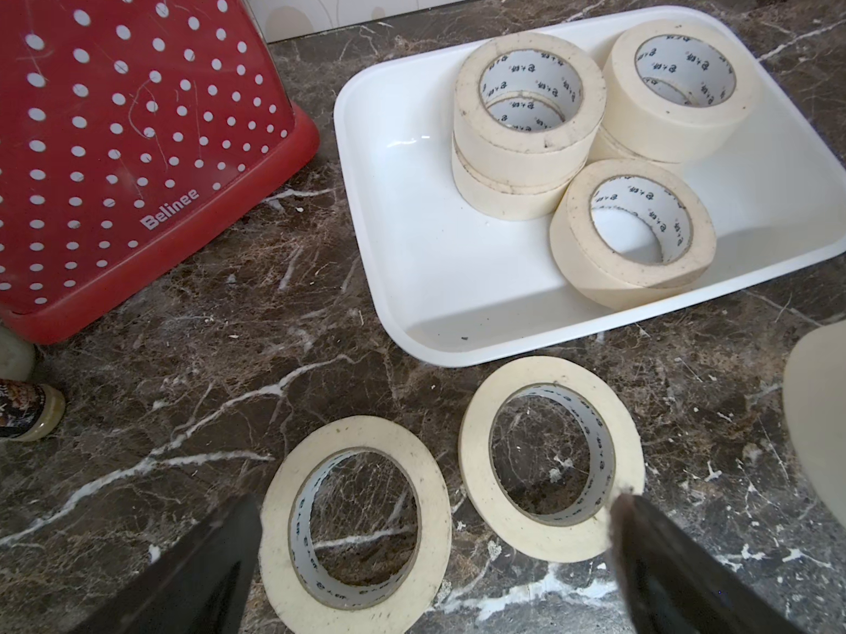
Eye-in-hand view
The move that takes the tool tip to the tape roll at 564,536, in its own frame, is 7.7 centimetres right, 12.5 centimetres down and 7.4 centimetres forward.
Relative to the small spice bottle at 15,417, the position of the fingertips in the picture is lower.
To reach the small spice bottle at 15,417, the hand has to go left.
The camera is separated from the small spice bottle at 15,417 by 24.8 centimetres.
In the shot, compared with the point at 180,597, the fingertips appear higher.
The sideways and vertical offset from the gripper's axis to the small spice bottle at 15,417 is 28.2 centimetres left and 8.8 centimetres down.
